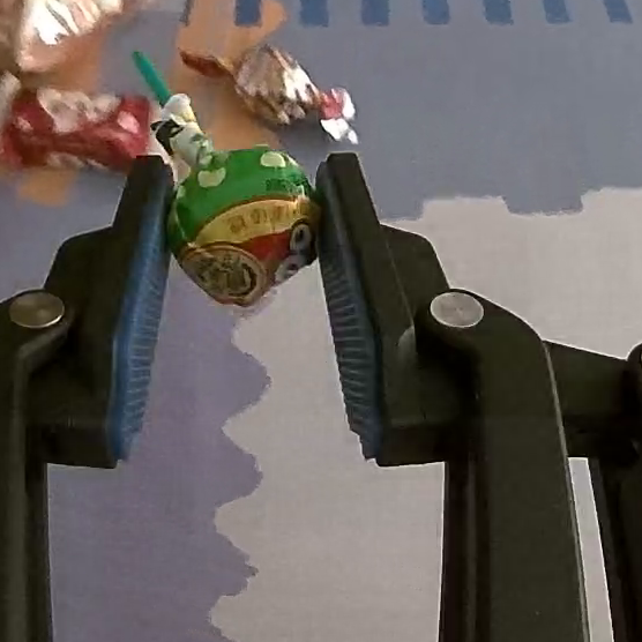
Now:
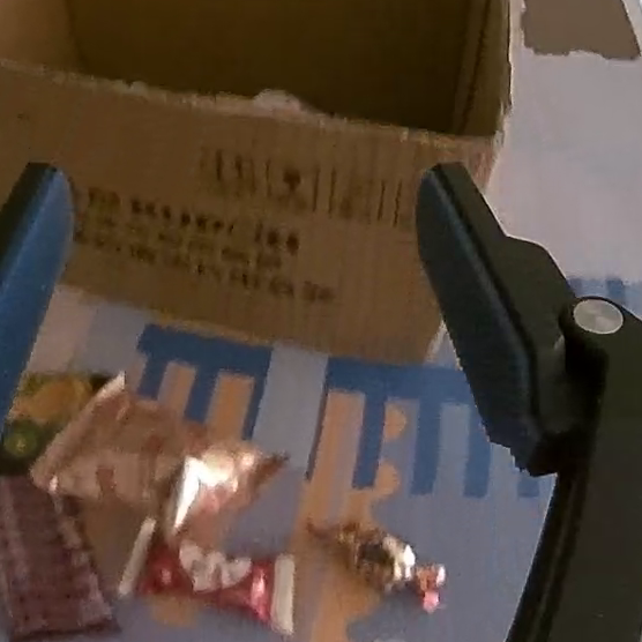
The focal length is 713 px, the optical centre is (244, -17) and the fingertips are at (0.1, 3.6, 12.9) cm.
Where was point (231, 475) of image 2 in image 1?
[88, 1]
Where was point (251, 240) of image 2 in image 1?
out of view
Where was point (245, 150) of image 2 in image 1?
out of view
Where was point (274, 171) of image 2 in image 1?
out of view
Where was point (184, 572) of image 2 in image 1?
[45, 117]
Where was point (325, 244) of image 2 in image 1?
out of view
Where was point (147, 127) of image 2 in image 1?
out of view
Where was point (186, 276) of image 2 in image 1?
out of view
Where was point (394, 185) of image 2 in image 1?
out of view
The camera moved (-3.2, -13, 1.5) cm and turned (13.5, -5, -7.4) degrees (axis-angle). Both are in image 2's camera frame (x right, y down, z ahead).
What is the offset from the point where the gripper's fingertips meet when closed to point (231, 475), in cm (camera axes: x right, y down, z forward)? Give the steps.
Match in image 1: (88, 1)
Lens distortion: too large to triangulate
Depth: about 22.3 cm
Right of the camera: about -0.5 cm
Down from the camera: about 18.6 cm
From the fingertips = (right, down, depth) - fingertips = (-0.5, 18.6, 22.3) - (0.1, 3.6, 12.9) = (-0.6, 15.0, 9.4) cm
Between the fingers? no
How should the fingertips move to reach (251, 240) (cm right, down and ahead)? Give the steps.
Match in image 1: out of view, so can't triangulate
Depth: about 25.1 cm
Right of the camera: about 0.3 cm
Down from the camera: about 9.5 cm
From the fingertips = (right, down, depth) - fingertips = (0.3, 9.5, 25.1) - (0.1, 3.6, 12.9) = (0.2, 5.9, 12.2) cm
Between the fingers? no
